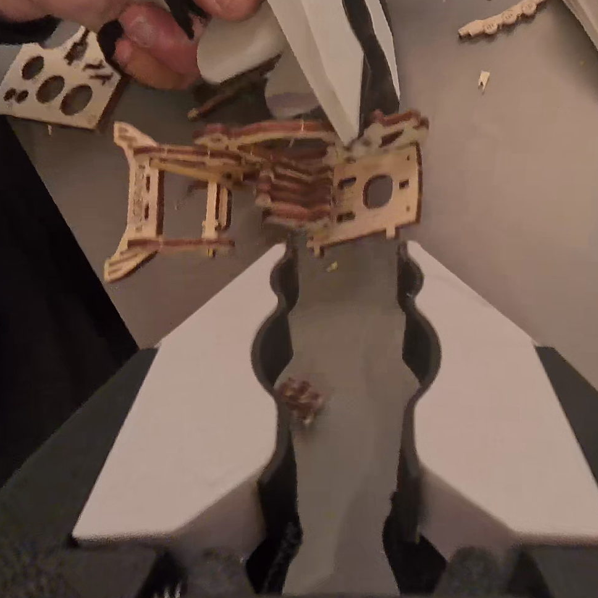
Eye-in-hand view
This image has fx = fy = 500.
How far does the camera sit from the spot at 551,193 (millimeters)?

180

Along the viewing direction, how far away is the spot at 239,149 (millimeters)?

181

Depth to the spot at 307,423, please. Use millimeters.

194

